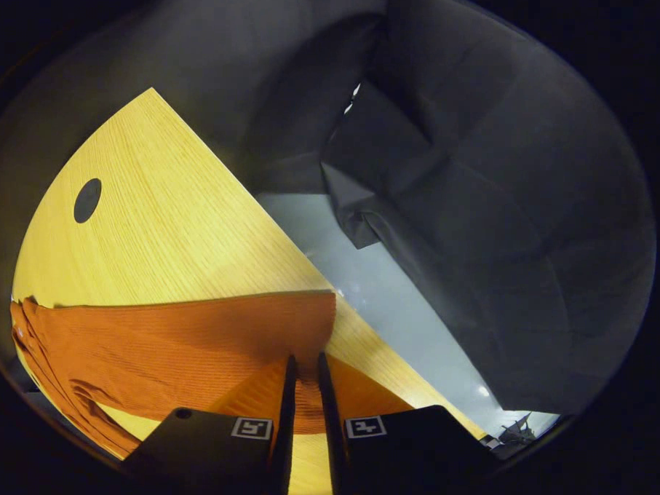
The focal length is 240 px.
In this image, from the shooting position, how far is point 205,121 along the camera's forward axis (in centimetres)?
31.1

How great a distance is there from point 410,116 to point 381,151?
0.147 meters

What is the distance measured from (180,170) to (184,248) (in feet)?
0.229

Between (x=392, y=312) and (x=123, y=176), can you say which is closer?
(x=123, y=176)

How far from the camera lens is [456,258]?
0.551 metres

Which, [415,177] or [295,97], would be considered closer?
[295,97]

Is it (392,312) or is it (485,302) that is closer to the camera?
(485,302)

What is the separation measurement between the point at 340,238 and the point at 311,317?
771mm

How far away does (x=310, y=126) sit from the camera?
1.612ft

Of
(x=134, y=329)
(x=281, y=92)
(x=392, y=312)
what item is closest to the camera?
(x=134, y=329)

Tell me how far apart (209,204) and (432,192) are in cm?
47.3

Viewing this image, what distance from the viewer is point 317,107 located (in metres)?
0.435

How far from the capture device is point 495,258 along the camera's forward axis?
433 millimetres

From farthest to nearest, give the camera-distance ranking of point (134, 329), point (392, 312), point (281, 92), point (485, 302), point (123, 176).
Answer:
point (392, 312)
point (485, 302)
point (281, 92)
point (123, 176)
point (134, 329)

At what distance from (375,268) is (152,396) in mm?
833

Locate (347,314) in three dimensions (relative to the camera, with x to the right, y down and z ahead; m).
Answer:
(0.010, 0.042, 0.126)

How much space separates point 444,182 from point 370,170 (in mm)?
226

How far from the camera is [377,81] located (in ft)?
1.153

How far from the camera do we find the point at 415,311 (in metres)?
0.858

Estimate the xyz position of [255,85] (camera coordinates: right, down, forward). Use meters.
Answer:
(-0.117, -0.316, 0.293)

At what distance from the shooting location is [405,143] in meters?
0.435

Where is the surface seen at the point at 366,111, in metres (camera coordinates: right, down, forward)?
(0.090, -0.349, 0.445)

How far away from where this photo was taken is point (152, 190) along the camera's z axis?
140mm
